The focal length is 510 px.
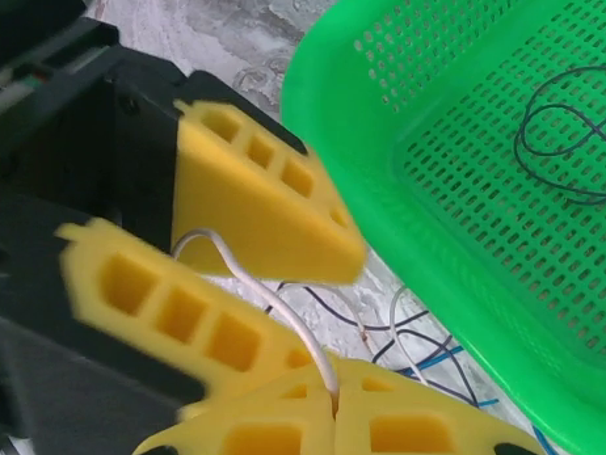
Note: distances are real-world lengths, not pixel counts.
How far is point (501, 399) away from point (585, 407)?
3.80 inches

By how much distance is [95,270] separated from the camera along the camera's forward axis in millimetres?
92

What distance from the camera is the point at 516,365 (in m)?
0.19

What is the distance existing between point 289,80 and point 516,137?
0.15 meters

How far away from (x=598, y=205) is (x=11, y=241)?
287mm

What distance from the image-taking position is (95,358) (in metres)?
0.08

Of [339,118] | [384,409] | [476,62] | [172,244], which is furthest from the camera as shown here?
[476,62]

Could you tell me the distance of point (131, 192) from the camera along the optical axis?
0.15m

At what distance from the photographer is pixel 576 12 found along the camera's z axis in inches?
12.51

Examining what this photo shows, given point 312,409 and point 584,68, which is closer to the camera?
point 312,409

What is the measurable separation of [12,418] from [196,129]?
7.9 centimetres

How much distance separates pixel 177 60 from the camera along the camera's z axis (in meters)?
0.42

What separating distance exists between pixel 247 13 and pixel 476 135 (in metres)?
0.22

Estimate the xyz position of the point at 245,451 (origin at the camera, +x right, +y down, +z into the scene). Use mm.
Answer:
(-8, 32, 76)

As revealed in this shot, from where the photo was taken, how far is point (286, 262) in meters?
0.15

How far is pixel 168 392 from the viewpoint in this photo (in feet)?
0.28

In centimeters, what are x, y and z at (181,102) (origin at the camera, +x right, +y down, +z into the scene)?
(-3.1, -3.2, 13.0)

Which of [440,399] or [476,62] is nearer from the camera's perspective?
[440,399]

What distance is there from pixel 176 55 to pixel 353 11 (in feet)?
0.70

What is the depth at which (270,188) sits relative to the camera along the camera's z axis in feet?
0.43

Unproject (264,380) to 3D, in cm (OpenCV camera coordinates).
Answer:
(-0.7, 2.8, 9.6)

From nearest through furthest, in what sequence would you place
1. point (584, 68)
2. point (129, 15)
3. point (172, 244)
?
point (172, 244), point (584, 68), point (129, 15)
